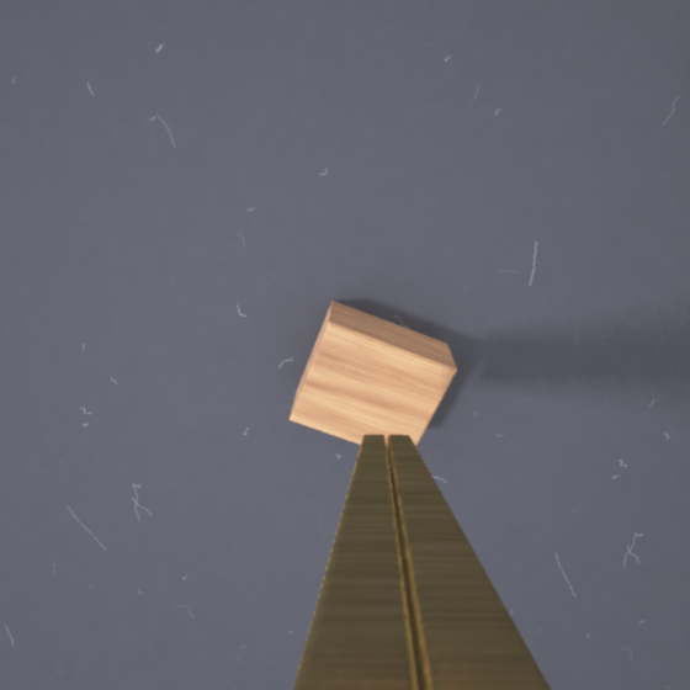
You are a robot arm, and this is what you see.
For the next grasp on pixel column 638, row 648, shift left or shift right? Easy: right.
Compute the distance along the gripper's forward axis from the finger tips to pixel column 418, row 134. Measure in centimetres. It's 5.4cm.
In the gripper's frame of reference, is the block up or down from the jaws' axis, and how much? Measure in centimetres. Approximately 0.4cm up.
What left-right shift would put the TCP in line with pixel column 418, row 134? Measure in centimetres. It comes to 1.1cm right.
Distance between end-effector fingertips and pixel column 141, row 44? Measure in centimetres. Close to 12.3cm.
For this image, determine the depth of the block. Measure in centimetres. I'd say 14.5cm.
